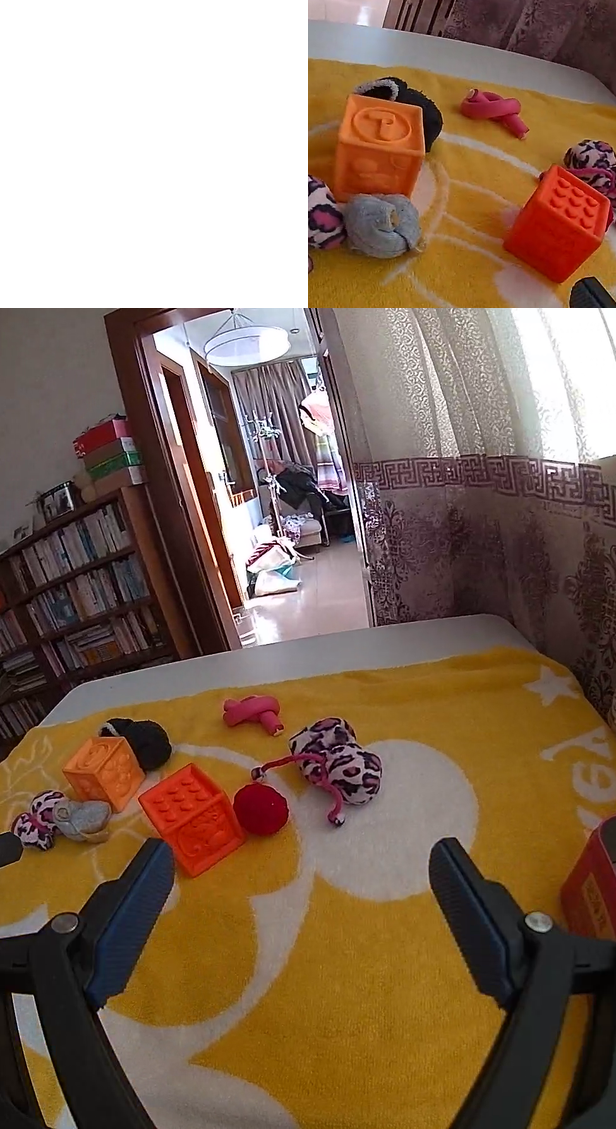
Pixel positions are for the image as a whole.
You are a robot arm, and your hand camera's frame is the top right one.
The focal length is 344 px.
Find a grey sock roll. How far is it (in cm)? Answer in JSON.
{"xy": [383, 224], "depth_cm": 17.5}
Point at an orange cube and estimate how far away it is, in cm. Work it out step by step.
Pixel: (380, 149)
Edge pixels: (336, 145), (424, 158)
Size in pixels = sqrt((424 - 336)^2 + (158 - 145)^2) = 89 px
True size ≈ 5.4 cm
Depth = focal length * true size / size in pixels = 344 * 5.4 / 89 = 20.9 cm
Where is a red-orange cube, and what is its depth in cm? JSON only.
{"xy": [557, 222], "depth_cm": 21.0}
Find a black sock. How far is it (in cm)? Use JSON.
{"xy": [432, 119], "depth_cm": 26.8}
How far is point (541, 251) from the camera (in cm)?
22.7
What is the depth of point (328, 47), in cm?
39.5
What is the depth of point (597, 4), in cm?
56.9
